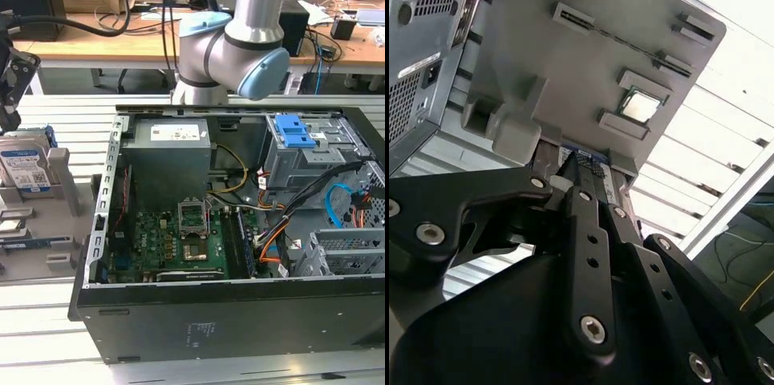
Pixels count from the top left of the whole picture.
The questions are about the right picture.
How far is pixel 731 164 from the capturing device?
1.320 feet

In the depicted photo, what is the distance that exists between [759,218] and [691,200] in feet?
3.872

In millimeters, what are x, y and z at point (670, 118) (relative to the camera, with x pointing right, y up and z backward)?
(99, 82, -360)

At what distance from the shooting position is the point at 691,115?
0.366 meters

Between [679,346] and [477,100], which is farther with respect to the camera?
[477,100]

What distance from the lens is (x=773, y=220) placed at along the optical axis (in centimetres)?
143.0

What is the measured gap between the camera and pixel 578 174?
0.476 ft

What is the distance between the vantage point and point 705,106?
14.20 inches

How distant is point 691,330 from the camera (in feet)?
0.250

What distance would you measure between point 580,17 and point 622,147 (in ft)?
0.485

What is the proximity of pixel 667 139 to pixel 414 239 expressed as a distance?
0.351 metres

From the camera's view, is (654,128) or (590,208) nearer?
(590,208)

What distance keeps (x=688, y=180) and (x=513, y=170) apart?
13.49 inches

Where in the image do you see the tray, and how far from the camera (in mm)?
[547, 48], 318 mm

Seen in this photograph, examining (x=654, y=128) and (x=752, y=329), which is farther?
(x=654, y=128)

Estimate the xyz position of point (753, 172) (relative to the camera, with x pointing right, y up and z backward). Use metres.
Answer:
(0.212, 0.025, -0.405)

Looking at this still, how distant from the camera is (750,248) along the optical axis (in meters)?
1.567

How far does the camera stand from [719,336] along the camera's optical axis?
92mm
